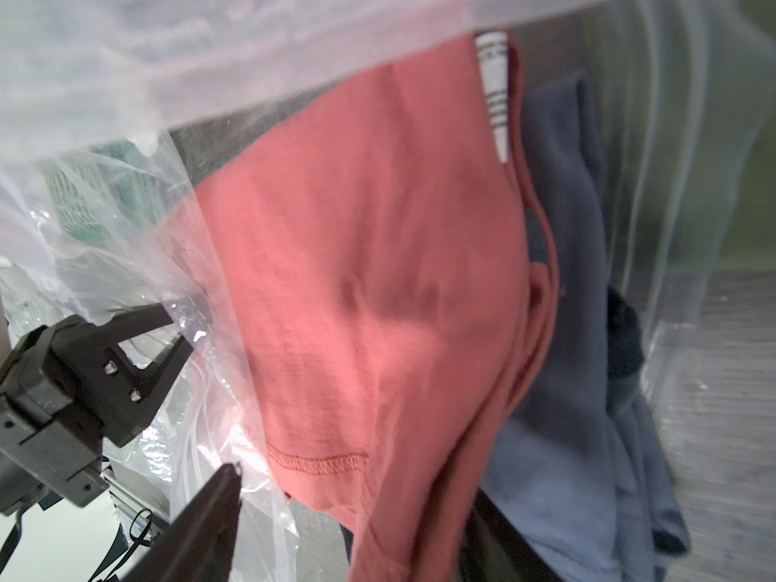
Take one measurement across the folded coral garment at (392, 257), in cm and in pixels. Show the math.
True size ≈ 12.6 cm
Opposite edges: (345, 80), (464, 525)
Apparent size = √((464 − 345)² + (525 − 80)²) = 461 px
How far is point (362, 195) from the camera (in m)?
0.113
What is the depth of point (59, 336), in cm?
16.6
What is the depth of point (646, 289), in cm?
10.7
